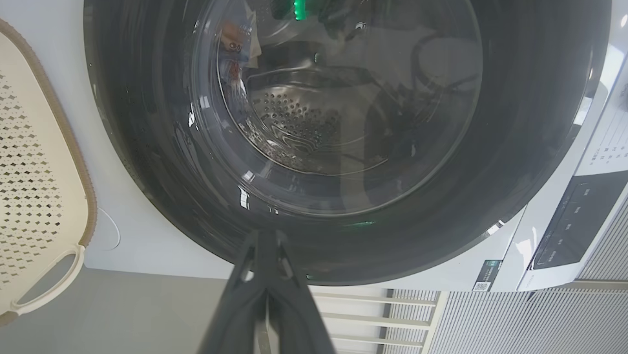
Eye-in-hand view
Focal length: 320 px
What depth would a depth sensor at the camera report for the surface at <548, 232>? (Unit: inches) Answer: Approximately 15.8 inches.
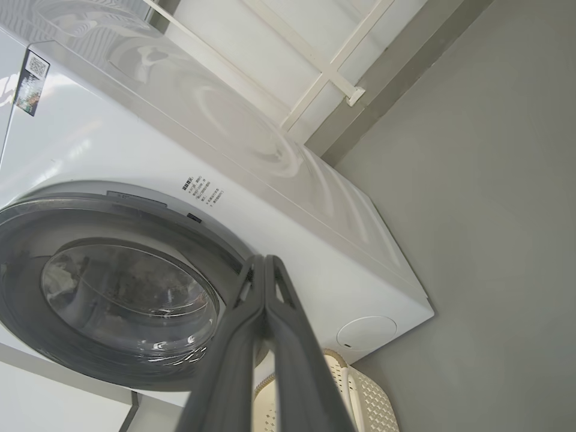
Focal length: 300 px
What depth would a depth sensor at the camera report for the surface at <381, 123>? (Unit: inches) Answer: Approximately 41.3 inches.
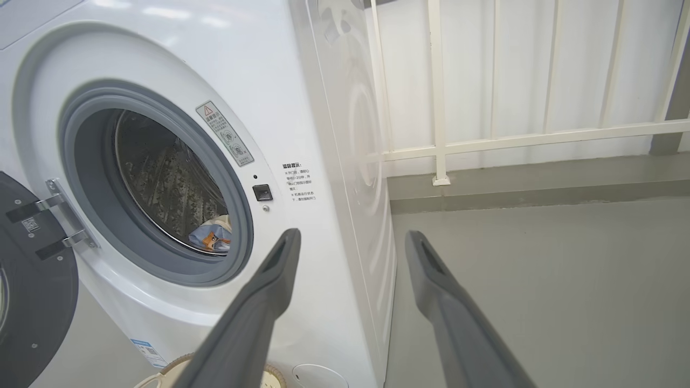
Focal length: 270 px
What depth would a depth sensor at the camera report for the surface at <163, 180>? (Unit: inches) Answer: Approximately 23.7 inches.
